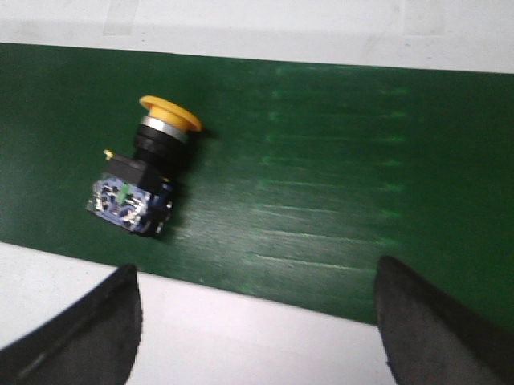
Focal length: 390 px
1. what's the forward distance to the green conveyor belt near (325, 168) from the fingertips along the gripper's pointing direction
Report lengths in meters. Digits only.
0.123
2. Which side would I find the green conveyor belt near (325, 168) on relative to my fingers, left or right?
right
